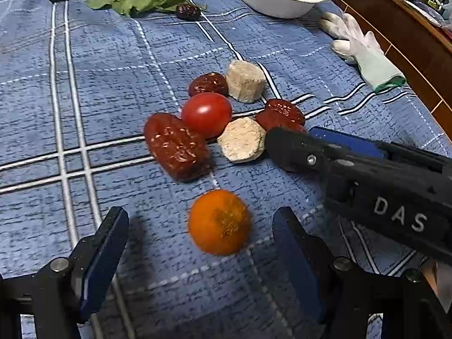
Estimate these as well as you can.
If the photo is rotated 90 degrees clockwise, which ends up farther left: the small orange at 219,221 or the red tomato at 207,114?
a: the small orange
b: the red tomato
a: the small orange
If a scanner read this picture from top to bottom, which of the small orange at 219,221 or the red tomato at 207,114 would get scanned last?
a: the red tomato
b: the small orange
b: the small orange
